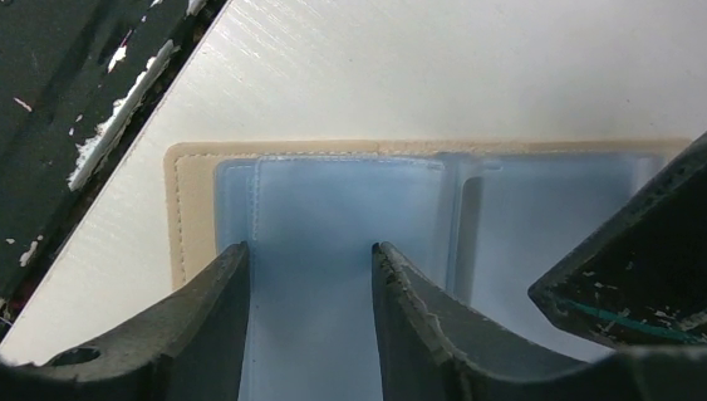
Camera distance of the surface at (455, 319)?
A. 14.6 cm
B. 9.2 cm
B

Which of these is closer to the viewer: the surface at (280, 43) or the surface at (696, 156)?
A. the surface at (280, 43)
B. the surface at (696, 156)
B

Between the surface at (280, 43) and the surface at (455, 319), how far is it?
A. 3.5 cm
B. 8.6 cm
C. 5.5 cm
B

